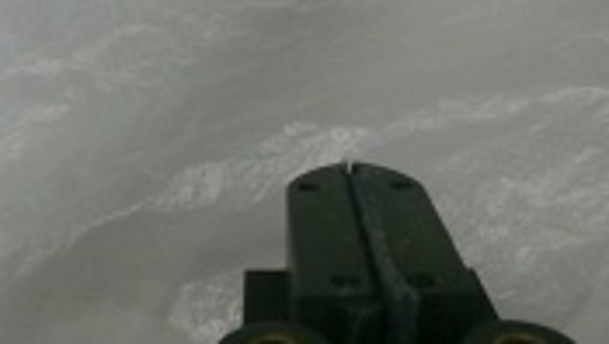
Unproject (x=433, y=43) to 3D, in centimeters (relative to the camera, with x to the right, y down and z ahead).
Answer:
(2.2, -2.2, 13.1)

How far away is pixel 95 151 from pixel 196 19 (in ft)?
0.101

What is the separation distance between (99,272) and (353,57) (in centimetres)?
5.6

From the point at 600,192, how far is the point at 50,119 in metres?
0.092

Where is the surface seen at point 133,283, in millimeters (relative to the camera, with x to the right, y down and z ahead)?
(-26, 17, 116)

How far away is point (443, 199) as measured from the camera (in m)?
0.118

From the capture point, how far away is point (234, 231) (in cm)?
11.9

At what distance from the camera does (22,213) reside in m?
0.123

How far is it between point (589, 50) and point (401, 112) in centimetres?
3.4

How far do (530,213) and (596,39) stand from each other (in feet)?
0.114

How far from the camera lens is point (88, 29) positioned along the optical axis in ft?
0.452

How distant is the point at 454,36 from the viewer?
5.17 inches

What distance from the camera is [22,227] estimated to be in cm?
12.2

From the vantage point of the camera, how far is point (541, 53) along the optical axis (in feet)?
0.422

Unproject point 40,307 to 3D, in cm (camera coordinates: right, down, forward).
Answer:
(-4.1, 2.1, 11.6)

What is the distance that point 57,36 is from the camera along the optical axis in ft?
0.452

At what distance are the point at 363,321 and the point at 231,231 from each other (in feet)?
0.197

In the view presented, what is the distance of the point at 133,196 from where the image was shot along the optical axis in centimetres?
12.3
